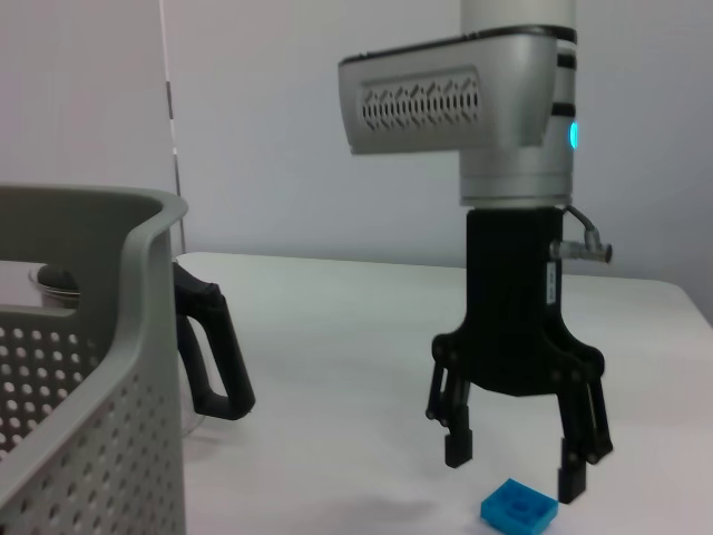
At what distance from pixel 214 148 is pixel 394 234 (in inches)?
9.60

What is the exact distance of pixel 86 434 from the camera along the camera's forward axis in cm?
20.9

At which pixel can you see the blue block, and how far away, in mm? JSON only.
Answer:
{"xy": [518, 507], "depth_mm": 381}

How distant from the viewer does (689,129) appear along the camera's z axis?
73.5 centimetres

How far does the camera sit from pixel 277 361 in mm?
571

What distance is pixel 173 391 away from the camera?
0.288 meters

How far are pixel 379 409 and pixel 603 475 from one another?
0.511ft

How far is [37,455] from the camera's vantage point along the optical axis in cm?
17.3

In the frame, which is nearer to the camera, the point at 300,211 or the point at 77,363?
the point at 77,363

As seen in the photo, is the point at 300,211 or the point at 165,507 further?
the point at 300,211

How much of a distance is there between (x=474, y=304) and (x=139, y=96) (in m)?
0.553

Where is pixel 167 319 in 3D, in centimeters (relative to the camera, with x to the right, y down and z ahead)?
(-7.4, 1.9, 27.5)

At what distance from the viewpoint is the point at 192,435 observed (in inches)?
18.48

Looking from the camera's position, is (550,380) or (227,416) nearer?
(550,380)

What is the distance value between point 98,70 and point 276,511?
1.575 ft

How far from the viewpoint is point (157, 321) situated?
0.260 m

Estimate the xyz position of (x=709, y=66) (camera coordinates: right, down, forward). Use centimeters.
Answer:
(37.4, -21.4, 71.2)

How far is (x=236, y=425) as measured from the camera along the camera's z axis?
1.574 feet
